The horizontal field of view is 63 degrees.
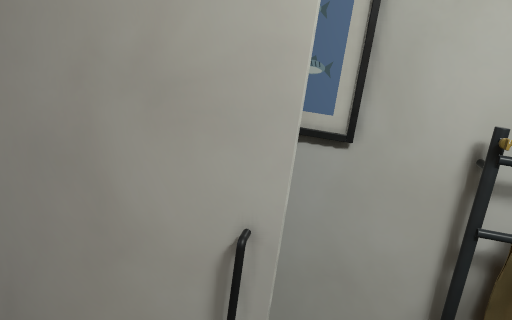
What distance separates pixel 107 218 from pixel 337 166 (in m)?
0.58

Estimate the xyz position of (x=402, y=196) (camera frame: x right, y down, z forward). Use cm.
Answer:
(38.2, 9.5, 108.9)

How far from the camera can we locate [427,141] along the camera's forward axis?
1046 mm

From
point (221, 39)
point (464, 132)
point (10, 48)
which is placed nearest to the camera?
point (221, 39)

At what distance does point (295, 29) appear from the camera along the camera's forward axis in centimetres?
75.4

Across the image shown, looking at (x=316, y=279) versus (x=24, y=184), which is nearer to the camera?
(x=24, y=184)

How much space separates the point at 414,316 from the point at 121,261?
31.53 inches

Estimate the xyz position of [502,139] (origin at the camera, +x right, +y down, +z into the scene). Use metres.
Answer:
(0.539, -0.045, 0.914)

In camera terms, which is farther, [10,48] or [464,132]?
[464,132]

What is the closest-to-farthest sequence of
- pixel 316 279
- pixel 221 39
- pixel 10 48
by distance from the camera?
pixel 221 39 → pixel 10 48 → pixel 316 279

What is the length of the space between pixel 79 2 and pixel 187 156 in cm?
37.1

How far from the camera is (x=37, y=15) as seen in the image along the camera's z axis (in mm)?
852

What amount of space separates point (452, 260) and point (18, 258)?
109.5 centimetres

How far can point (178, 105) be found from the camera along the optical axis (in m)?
0.83

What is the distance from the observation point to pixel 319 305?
3.944ft

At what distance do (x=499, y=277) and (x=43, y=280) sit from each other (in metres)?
1.09

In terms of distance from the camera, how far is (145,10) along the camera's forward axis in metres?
0.80

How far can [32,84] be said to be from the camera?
35.06 inches

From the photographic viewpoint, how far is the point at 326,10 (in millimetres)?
1005

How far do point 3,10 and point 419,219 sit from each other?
1.08 meters

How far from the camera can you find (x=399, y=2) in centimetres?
98.5

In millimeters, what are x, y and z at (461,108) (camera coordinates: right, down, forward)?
(499, -125, 1015)

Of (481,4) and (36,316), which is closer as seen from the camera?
(481,4)
